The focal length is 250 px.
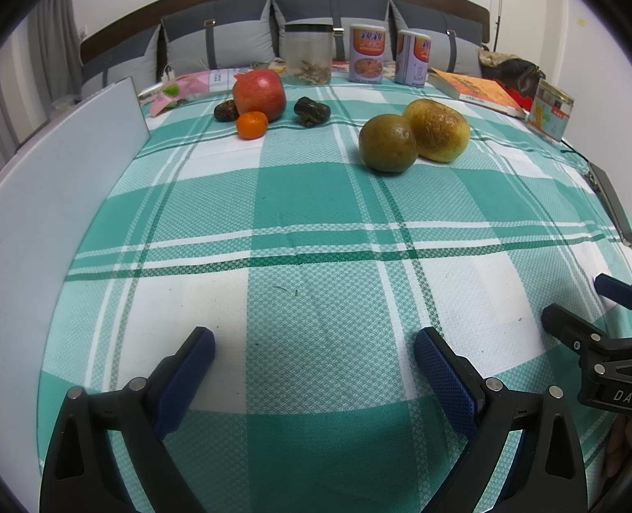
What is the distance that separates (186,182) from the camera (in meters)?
0.191

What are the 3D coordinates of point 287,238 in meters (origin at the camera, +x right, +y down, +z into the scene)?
(-0.017, -0.011, 0.149)

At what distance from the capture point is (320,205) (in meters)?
0.166

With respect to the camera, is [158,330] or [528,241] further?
[528,241]

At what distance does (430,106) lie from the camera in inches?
7.00

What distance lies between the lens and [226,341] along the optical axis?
0.110 m

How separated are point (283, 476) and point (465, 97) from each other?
56.7 cm

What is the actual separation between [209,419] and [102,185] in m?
0.243

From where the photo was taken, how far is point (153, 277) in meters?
0.133

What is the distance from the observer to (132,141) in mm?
229

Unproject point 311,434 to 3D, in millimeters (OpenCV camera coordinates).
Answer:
(-1, 72, 85)

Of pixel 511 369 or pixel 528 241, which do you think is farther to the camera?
pixel 528 241

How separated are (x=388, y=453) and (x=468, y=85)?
2.053 feet

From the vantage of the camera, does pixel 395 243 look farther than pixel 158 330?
Yes

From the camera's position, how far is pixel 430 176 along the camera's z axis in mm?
191

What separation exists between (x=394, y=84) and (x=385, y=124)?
33.9cm

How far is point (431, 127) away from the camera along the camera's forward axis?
7.02 inches
